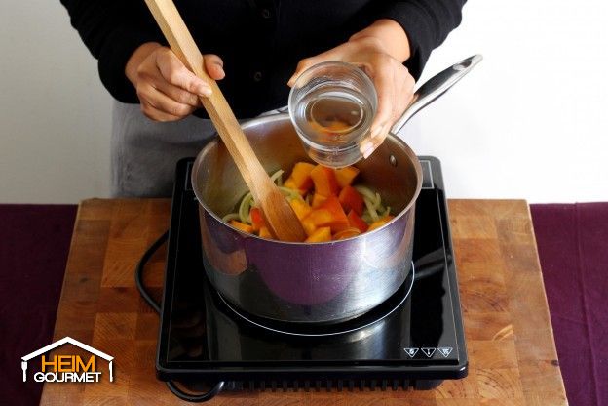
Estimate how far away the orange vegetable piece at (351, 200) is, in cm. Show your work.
Edge pixels: (347, 186), (347, 213)
Physical size ≈ 3.2 cm
Apparent size = 213 − 186 = 27 px
Focal length ≈ 880 px
Depth = focal length × physical size / apparent size = 880 × 3.2 / 27 = 104.3 cm
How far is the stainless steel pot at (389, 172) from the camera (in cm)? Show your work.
Edge pixels: (214, 287), (480, 57)
Physical size ≈ 37.5 cm
Apparent size = √((480 − 214)² + (287 − 57)²) = 352 px
Depth = focal length × physical size / apparent size = 880 × 37.5 / 352 = 93.8 cm
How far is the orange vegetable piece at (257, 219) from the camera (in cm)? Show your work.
Edge pixels: (254, 207), (260, 228)
Physical size ≈ 2.6 cm
Apparent size = √((260 − 254)² + (228 − 207)²) = 22 px
Depth = focal length × physical size / apparent size = 880 × 2.6 / 22 = 104.0 cm
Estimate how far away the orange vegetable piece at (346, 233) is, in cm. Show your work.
Edge pixels: (332, 238), (360, 231)
Physical size ≈ 3.2 cm
Apparent size = √((360 − 332)² + (238 − 231)²) = 29 px
Depth = focal length × physical size / apparent size = 880 × 3.2 / 29 = 97.1 cm
